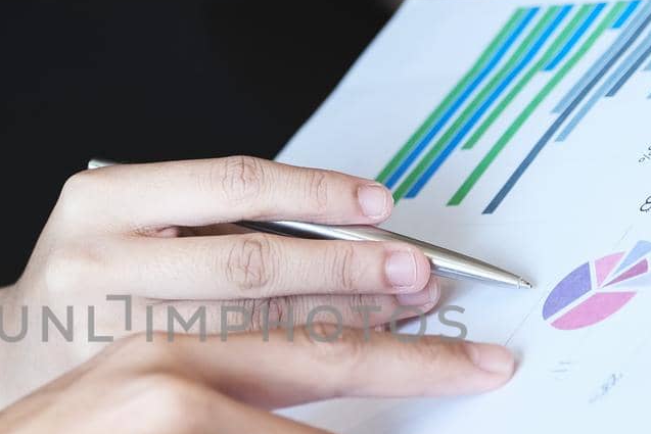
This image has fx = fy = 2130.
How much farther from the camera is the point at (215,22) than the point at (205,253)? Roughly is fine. Close to 222 millimeters.
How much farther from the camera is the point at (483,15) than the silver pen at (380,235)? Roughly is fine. Close to 106 millimeters.
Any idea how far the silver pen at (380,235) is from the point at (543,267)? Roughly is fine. About 44 millimeters apart.
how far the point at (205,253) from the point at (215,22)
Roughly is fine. It's about 240 millimeters.
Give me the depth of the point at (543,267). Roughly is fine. That's 568 millimeters.
